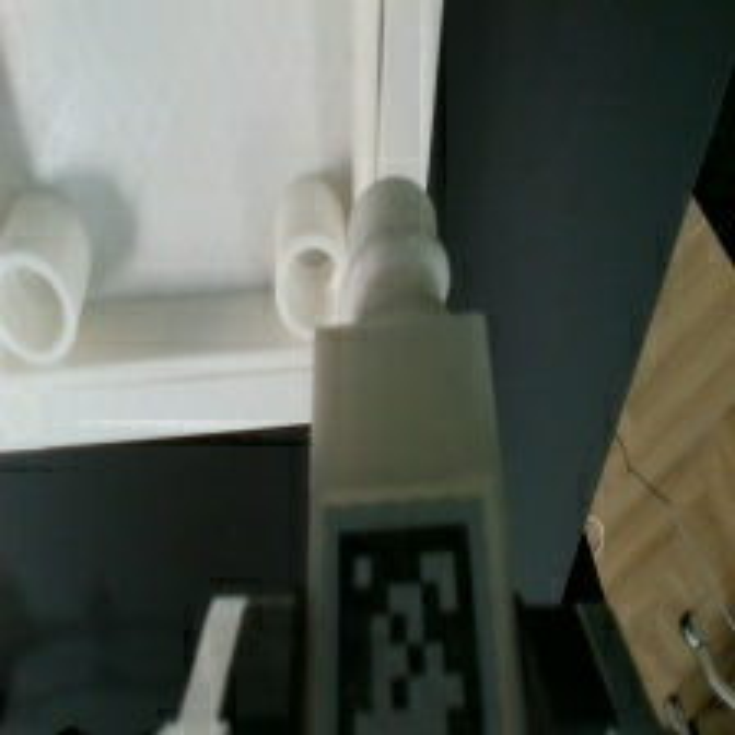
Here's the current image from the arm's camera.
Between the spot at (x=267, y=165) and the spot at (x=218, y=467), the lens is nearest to the spot at (x=267, y=165).
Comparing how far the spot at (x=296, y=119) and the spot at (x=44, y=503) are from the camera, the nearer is the spot at (x=296, y=119).
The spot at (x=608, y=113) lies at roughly 24 cm from the camera.
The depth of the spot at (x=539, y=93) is 23 cm.
